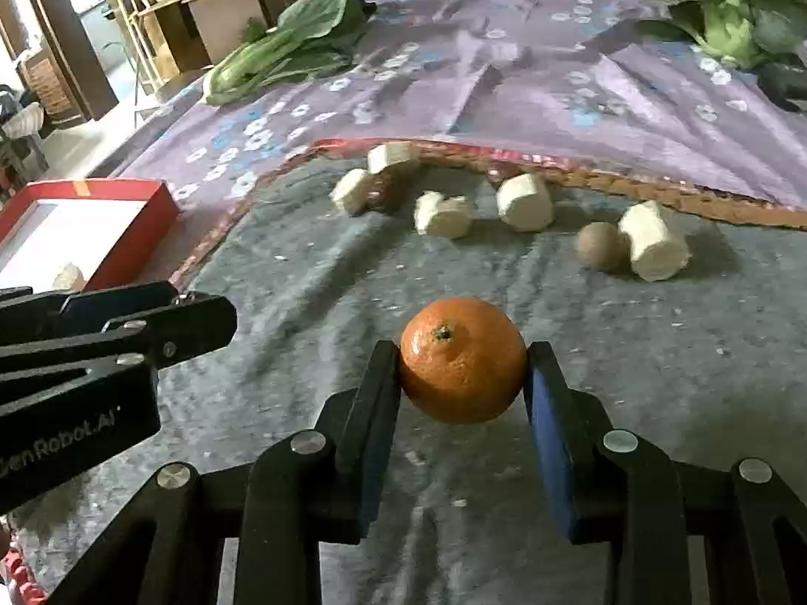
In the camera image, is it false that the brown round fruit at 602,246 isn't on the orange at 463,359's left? No
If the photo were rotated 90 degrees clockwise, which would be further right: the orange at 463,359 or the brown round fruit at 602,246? The brown round fruit
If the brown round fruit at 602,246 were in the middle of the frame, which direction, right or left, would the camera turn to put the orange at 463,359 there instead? Left
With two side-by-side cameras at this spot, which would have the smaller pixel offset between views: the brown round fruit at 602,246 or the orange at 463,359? The brown round fruit
